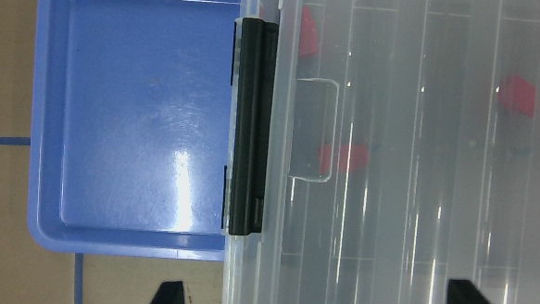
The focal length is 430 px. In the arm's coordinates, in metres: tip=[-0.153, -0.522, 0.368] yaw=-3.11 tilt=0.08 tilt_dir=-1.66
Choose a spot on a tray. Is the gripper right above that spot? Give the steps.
Tray: pixel (133, 138)
Spot straight below the gripper: (292, 171)
Offset right in the image ≈ -0.192 m
Offset up in the image ≈ 0.041 m
Image right, in the arm's axes = (cos(yaw), sin(yaw)) = (cos(-3.11), sin(-3.11)) = (-1.000, -0.032)
Image up, in the arm's axes = (-sin(yaw), cos(yaw)) = (0.032, -1.000)
Move = offset right · image right + offset up · image up = -0.192 · (-1.000, -0.032) + 0.041 · (0.032, -1.000) = (0.193, -0.035) m
New position = tip + move = (-0.153, -0.522) + (0.193, -0.035) = (0.040, -0.557) m
Distance to move = √(0.193² + (-0.035)²) = 0.196 m
Lined up (within 0.02 m)? 0.196 ≥ 0.02, so no
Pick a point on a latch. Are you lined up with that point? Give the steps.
Latch: pixel (250, 129)
Spot straight below the gripper: (292, 171)
Offset right in the image ≈ -0.038 m
Offset up in the image ≈ 0.054 m
Image right, in the arm's axes = (cos(yaw), sin(yaw)) = (cos(-3.11), sin(-3.11)) = (-1.000, -0.032)
Image up, in the arm's axes = (-sin(yaw), cos(yaw)) = (0.032, -1.000)
Move = offset right · image right + offset up · image up = -0.038 · (-1.000, -0.032) + 0.054 · (0.032, -1.000) = (0.040, -0.053) m
New position = tip + move = (-0.153, -0.522) + (0.040, -0.053) = (-0.113, -0.575) m
Distance to move = √(0.040² + (-0.053)²) = 0.066 m
Lined up (within 0.02 m)? 0.066 ≥ 0.02, so no
